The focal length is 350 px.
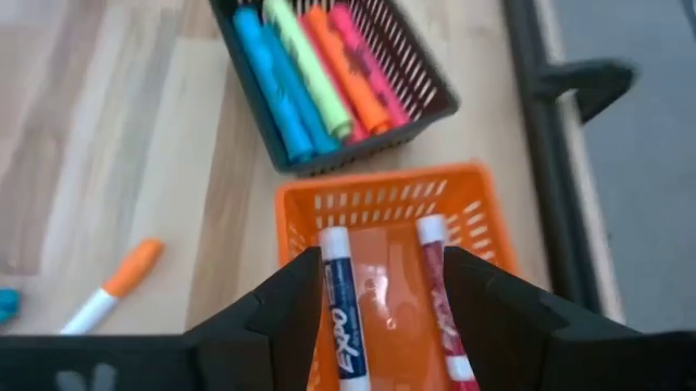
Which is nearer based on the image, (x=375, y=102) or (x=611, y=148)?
(x=375, y=102)

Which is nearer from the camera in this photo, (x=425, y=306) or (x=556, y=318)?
(x=556, y=318)

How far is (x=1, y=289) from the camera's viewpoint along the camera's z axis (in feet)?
0.65

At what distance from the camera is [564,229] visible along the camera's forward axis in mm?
223

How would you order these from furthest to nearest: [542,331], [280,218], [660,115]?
1. [660,115]
2. [280,218]
3. [542,331]

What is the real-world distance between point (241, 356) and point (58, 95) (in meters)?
0.30

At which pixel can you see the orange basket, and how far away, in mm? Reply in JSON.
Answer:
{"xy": [393, 206], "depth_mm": 213}

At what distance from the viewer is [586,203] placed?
23.4cm

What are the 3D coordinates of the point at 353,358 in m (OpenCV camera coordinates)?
(0.003, 0.088, 0.190)

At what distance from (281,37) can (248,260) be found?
152 millimetres

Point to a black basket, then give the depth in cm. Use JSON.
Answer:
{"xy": [429, 80], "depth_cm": 21.8}

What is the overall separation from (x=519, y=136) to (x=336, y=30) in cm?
15.7

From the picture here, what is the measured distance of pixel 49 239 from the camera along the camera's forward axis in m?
0.22

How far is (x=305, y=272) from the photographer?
0.09 m

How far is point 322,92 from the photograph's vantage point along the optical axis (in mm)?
225

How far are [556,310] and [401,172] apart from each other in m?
0.13

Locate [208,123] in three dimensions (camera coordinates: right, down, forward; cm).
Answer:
(-10.0, -5.2, 25.0)

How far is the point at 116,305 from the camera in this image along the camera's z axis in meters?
0.21

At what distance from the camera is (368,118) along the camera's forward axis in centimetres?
22.9
